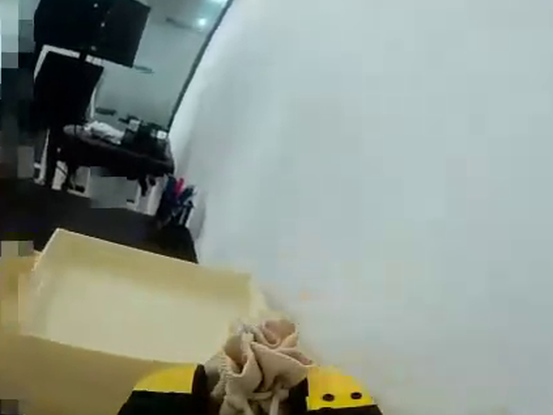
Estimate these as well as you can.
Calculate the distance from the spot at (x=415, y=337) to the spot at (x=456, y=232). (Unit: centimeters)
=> 7.0
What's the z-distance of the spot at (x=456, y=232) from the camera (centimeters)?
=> 14.5
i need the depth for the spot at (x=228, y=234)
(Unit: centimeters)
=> 46.8
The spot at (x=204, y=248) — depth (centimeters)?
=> 56.4
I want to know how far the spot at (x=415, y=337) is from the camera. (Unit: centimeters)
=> 14.4
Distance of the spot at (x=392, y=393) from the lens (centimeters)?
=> 13.8
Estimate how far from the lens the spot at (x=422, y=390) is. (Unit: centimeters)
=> 12.3
